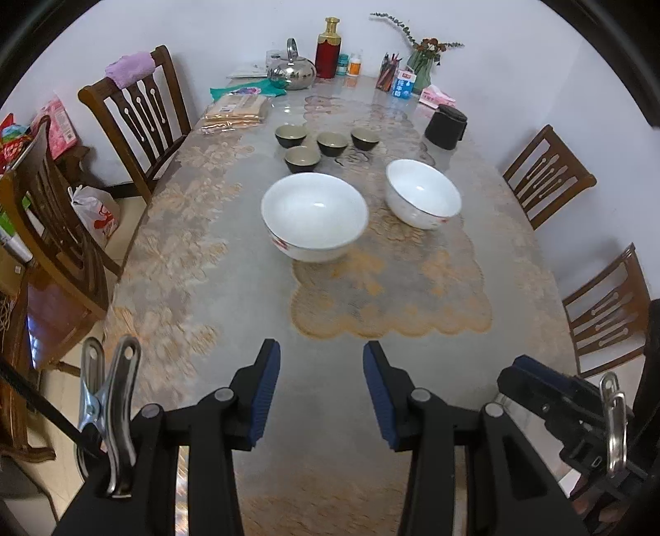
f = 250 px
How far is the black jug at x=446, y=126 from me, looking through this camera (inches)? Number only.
18.9
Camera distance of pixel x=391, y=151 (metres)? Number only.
0.480
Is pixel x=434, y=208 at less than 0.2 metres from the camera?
no
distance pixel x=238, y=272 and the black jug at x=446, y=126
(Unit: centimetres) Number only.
58.5
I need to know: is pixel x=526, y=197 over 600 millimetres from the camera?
yes
